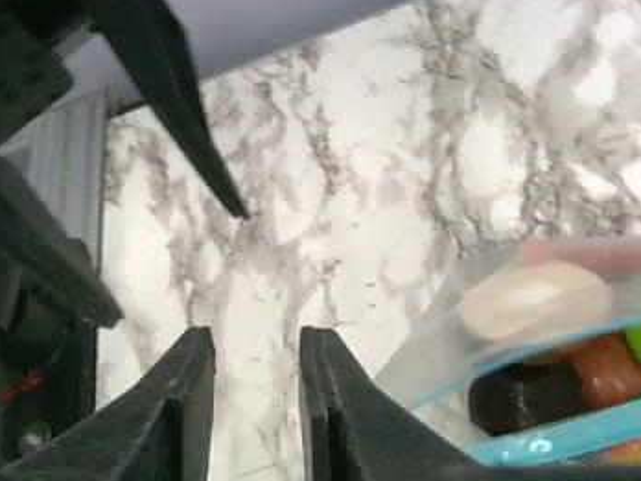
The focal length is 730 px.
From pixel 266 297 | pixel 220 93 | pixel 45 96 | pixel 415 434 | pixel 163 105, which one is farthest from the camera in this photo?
pixel 220 93

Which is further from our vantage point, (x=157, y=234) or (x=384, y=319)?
(x=157, y=234)

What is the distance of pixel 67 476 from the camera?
2.90 inches

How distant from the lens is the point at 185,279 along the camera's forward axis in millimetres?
612

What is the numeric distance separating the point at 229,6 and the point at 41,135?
0.835ft

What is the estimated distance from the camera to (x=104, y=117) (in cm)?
75.7

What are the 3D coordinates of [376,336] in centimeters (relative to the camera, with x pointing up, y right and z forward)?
(-6.9, 4.0, 52.3)

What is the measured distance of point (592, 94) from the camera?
1.835 feet

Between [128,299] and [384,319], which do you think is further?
[128,299]

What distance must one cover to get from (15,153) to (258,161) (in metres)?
0.309

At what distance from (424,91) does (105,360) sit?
35.1 cm

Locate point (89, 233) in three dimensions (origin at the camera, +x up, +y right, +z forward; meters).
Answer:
(0.007, -0.219, 0.679)

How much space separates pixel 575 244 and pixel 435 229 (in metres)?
0.112

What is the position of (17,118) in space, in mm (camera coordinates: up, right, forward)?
(40, -99, 232)

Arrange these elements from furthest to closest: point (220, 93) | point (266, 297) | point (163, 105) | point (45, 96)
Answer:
point (220, 93)
point (266, 297)
point (45, 96)
point (163, 105)

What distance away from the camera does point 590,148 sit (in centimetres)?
53.7

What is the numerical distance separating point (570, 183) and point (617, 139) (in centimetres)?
4.8

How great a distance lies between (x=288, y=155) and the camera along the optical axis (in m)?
0.639

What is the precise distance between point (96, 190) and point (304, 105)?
22.2 cm

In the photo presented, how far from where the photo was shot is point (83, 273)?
0.219 meters

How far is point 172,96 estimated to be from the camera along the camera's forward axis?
0.204 m

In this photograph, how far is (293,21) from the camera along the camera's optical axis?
0.725 meters

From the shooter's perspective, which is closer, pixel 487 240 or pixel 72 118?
pixel 487 240
